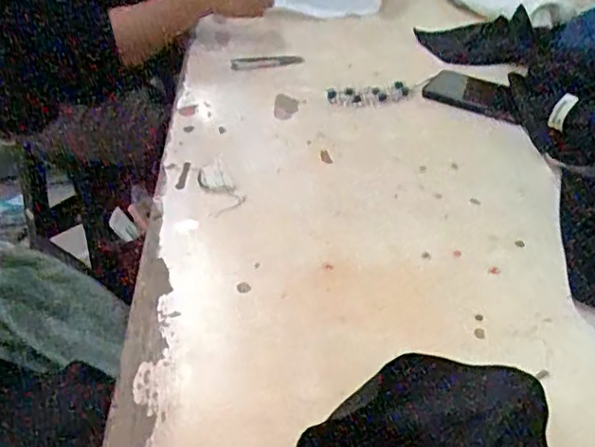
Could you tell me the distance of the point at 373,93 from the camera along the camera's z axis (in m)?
0.75

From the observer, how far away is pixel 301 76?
2.711 ft

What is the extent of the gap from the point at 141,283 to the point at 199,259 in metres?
0.06

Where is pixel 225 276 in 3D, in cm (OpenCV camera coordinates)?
(-6.0, 4.4, 50.4)

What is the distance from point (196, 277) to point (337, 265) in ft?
0.40

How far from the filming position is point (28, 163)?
1655 millimetres

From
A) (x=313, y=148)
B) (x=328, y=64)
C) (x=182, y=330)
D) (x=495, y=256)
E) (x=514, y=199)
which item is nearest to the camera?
(x=182, y=330)

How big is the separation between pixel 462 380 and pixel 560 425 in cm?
8.8

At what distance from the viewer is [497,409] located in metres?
0.36

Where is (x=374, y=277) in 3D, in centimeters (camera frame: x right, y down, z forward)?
(6.6, 4.7, 51.0)

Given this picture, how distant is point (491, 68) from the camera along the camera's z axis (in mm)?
795

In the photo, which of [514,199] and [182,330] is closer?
[182,330]

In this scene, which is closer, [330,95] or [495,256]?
[495,256]

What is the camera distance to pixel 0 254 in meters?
1.25

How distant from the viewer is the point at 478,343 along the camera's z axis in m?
0.46

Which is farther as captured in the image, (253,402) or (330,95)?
(330,95)

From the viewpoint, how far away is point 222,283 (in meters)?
0.50

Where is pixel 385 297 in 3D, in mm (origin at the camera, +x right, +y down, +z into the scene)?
(72, 61, 492)

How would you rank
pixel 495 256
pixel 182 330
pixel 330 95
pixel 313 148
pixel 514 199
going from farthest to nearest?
pixel 330 95, pixel 313 148, pixel 514 199, pixel 495 256, pixel 182 330

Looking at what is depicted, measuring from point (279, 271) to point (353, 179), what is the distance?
0.515 feet

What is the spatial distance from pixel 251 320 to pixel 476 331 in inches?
6.89

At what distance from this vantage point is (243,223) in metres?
0.56

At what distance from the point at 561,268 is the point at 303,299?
9.03 inches
